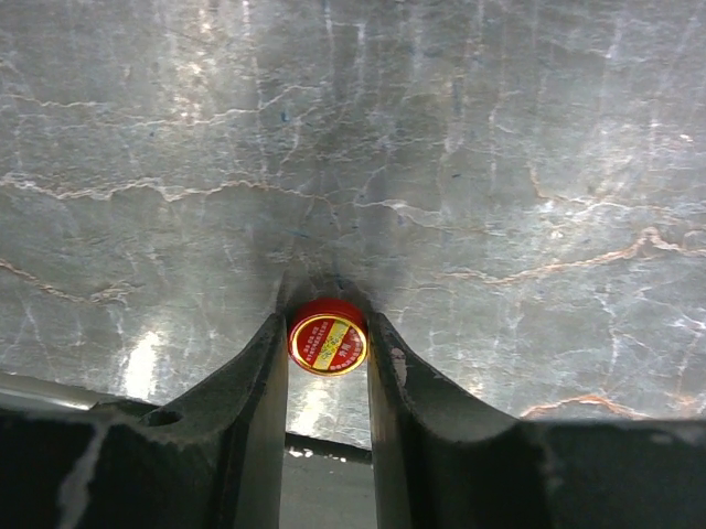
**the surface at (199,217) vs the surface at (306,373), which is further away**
The surface at (306,373).

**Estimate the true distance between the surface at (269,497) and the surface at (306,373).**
Roughly 2.9 inches.

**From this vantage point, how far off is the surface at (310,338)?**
Roughly 5.7 inches.

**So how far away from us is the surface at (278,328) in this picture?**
Roughly 5.0 inches.

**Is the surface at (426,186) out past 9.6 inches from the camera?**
No.

